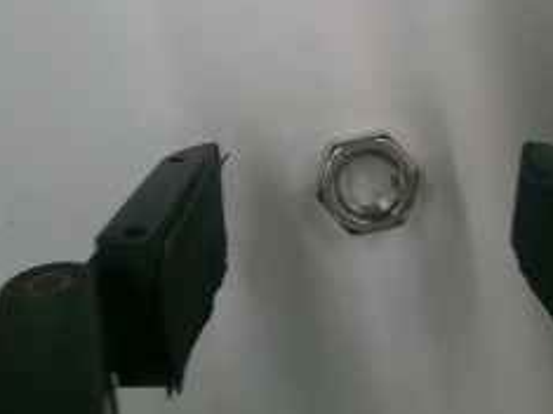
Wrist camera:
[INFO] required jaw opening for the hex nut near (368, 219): 24 millimeters.
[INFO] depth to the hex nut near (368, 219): 117 millimeters.
